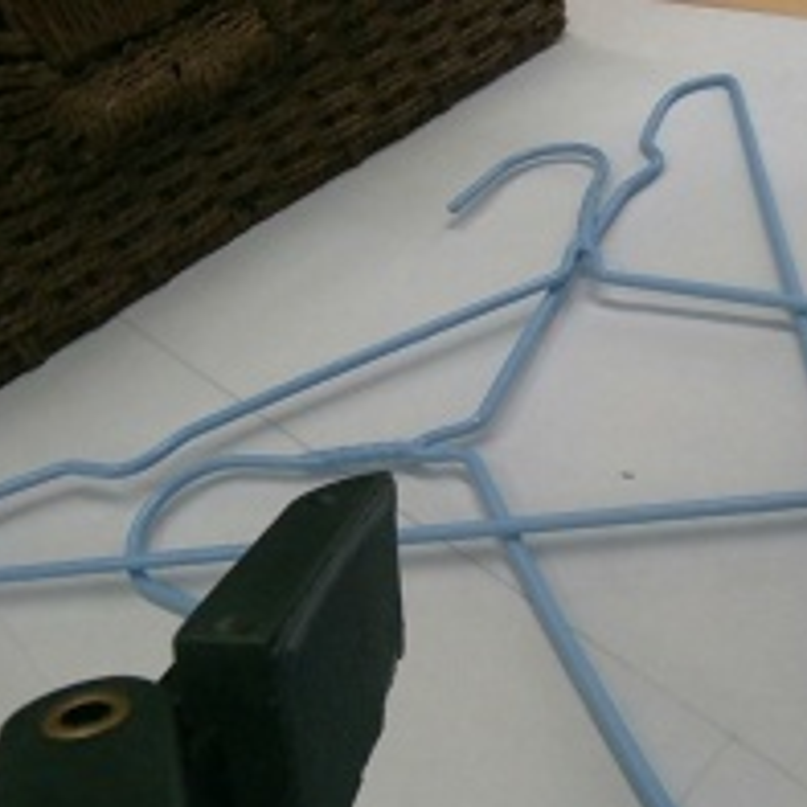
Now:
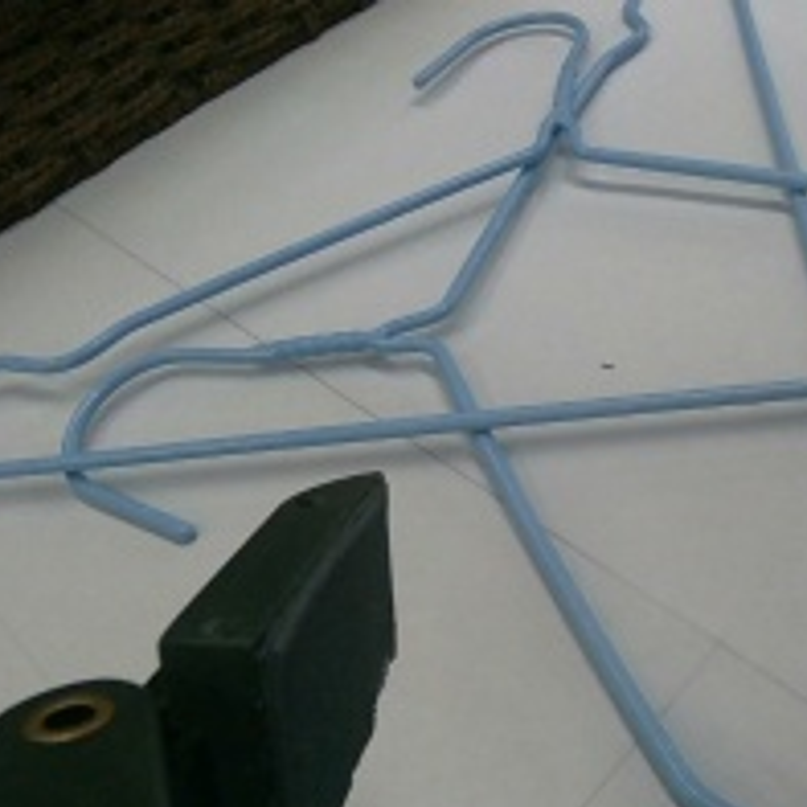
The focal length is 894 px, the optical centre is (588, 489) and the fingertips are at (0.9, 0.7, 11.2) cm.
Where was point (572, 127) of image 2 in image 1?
[593, 252]
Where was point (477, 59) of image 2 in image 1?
[506, 186]
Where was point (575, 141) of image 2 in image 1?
[596, 264]
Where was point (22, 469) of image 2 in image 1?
[87, 567]
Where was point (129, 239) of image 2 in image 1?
[187, 352]
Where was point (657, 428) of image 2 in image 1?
[674, 534]
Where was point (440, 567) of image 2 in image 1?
[474, 664]
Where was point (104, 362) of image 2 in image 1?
[163, 468]
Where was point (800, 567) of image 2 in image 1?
[806, 666]
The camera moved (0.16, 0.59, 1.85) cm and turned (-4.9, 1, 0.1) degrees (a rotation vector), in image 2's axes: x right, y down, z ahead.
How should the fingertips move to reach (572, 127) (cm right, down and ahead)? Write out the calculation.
Same point in image 1: (593, 252)
Lens distortion: small
With the camera's turn undone = (593, 252) rotated by (4.9, -1, -0.1) degrees = (577, 168)
Disparity in y = 168 - 127 = 41 px
Pixels from centre = 168 - 489 = -321 px
Depth = (focal length * move down - pixels from centre * move ahead) / disparity = (894 * 0.59 - (-321) * 1.85) / 41 = (527.46 - (-593.85)) / 41 = 1121.31 / 41 = 27.3 cm
Right of the camera = (x - centre x) * depth / focal length = (572 - 588) * 27.3 / 894 = -0.5 cm
Down from the camera = (y - centre y) * depth / focal length = (127 - 489) * 27.3 / 894 = -11.1 cm
From the fingertips = (right, down, depth) - fingertips = (-0.5, -11.1, 27.3) - (0.9, 0.7, 11.2) = (-1.4, -11.8, 16.1) cm
If I closed now, would that point be between the fingertips? no
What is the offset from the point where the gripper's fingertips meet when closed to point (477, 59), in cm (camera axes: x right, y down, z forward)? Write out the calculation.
Same point in image 1: (506, 186)
Lens distortion: small
With the camera's turn undone = (506, 186) rotated by (4.9, -1, -0.1) degrees = (487, 98)
Disparity in y = 98 - 59 = 39 px
Pixels from centre = 98 - 489 = -391 px
Depth = (focal length * move down - pixels from centre * move ahead) / disparity = (894 * 0.59 - (-391) * 1.85) / 39 = (527.46 - (-723.35)) / 39 = 1250.81 / 39 = 32.1 cm
Right of the camera ≈ -4.0 cm
Down from the camera ≈ -15.6 cm
From the fingertips = (right, down, depth) - fingertips = (-4.0, -15.6, 32.1) - (0.9, 0.7, 11.2) = (-4.9, -16.3, 20.9) cm
If I closed now, would that point be between the fingertips? no
